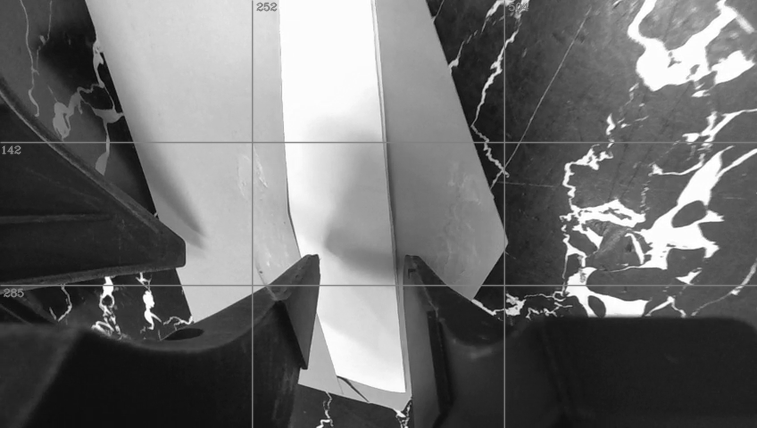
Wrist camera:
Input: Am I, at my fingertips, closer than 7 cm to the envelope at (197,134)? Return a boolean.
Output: False
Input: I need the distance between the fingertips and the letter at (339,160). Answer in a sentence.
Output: From the end effector fingertips to the letter at (339,160) it is 4.0 cm.
